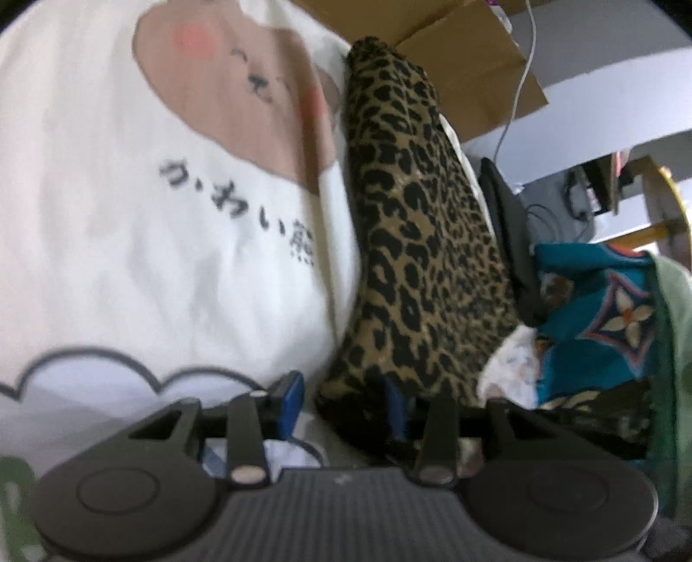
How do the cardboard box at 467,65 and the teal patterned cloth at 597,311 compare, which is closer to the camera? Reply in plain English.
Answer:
Looks like the cardboard box.
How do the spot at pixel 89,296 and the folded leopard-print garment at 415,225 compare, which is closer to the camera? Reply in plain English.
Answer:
Looks like the spot at pixel 89,296.
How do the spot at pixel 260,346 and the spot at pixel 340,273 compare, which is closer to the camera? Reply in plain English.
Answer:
Looks like the spot at pixel 260,346.
